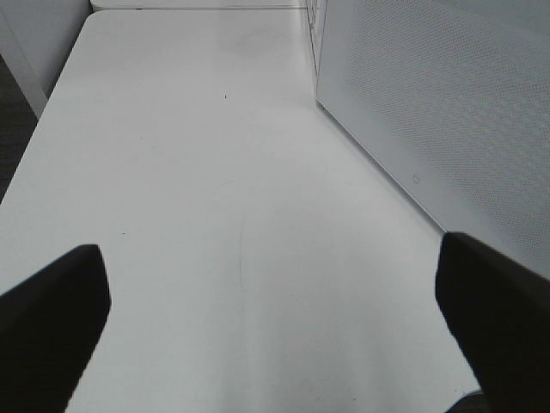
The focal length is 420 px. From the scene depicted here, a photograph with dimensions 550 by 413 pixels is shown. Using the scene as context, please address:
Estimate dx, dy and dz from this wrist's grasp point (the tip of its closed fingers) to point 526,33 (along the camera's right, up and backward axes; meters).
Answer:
(0.157, 0.127, -0.146)

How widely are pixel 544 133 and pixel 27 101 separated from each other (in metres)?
0.602

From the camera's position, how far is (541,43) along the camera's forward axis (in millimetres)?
260

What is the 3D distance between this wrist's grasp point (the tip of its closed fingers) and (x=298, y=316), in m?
0.262

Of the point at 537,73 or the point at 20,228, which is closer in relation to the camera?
the point at 537,73

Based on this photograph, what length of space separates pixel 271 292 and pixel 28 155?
0.323m

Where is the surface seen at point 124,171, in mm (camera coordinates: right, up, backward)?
(-166, 18, -473)

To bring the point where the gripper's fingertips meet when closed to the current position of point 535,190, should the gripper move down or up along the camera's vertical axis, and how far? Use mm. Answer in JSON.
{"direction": "up", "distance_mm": 30}

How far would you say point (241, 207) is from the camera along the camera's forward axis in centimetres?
44.2

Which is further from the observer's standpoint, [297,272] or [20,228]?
[20,228]

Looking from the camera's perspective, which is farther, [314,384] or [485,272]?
[314,384]

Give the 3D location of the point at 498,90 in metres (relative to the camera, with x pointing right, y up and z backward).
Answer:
(0.157, 0.068, -0.299)

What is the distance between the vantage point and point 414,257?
0.407m

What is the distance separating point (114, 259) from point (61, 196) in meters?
0.105

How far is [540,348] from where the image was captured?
82mm

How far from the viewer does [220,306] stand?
37.4 centimetres

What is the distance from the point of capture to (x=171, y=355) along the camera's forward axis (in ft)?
1.141

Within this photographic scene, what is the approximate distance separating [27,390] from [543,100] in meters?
0.305

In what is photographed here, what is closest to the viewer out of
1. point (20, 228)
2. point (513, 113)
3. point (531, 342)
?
point (531, 342)

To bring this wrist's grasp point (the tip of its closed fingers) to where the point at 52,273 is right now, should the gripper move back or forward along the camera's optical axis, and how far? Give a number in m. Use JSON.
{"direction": "back", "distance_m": 0.022}

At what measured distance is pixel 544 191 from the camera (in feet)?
0.970

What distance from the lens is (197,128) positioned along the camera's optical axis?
0.518 m

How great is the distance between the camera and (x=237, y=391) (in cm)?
33.1

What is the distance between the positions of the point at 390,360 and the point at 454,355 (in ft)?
0.173

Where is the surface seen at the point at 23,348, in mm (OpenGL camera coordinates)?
(-48, -31, -83)

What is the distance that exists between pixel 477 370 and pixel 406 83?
312 mm

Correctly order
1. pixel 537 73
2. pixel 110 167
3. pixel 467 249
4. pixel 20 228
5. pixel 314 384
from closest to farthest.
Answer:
pixel 467 249 < pixel 537 73 < pixel 314 384 < pixel 20 228 < pixel 110 167
